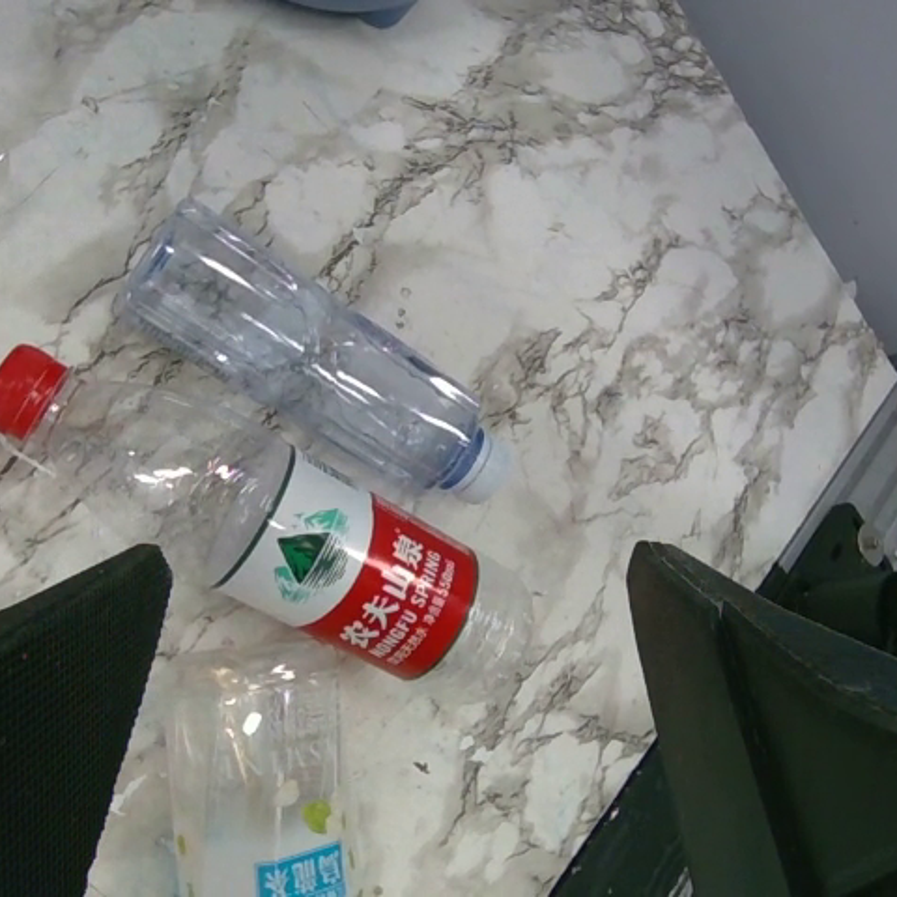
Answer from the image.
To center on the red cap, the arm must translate left.
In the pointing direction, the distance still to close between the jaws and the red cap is 11.2cm.
